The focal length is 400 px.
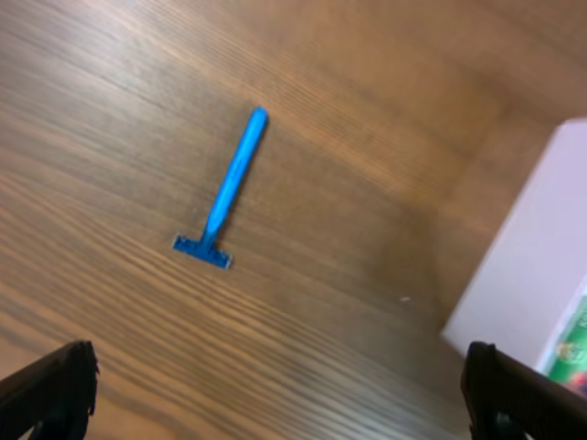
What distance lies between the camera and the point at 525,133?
0.304m

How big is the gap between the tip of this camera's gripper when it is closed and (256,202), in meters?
0.200

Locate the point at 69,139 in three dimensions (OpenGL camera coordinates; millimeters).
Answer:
(-155, 55, -267)

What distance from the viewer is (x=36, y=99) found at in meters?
0.261

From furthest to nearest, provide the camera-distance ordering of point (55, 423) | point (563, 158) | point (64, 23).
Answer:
point (563, 158) > point (64, 23) > point (55, 423)

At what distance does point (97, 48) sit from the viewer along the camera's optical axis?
261 millimetres

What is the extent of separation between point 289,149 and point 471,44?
6.01 inches

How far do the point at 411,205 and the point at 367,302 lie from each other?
81 millimetres

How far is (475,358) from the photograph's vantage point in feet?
0.301

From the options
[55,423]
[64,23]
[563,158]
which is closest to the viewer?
[55,423]

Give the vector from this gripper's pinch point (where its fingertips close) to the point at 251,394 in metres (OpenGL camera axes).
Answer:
(-0.030, -0.103, -0.215)

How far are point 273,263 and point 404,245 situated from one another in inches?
3.98

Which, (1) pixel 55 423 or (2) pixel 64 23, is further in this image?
(2) pixel 64 23

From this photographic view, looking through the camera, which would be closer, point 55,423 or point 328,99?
point 55,423

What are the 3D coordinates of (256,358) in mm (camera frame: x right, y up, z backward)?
(-29, -108, -306)

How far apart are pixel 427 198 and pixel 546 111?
11.1 centimetres

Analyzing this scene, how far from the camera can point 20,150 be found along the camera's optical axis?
10.41 inches

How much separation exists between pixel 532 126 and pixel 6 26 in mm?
377

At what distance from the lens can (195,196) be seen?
11.13 inches

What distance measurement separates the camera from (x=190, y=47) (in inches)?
10.54

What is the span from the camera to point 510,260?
0.938ft

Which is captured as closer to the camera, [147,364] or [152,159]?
[152,159]

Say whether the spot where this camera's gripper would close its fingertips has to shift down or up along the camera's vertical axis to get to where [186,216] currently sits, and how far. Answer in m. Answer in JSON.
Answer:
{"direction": "up", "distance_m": 0.036}

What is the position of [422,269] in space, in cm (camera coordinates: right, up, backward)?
(10.0, -3.8, -31.1)

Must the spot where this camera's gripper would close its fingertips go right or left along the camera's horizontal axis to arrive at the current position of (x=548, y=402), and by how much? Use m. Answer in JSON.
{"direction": "right", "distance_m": 0.047}

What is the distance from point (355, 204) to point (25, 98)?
24.0 cm

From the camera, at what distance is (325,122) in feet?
0.937
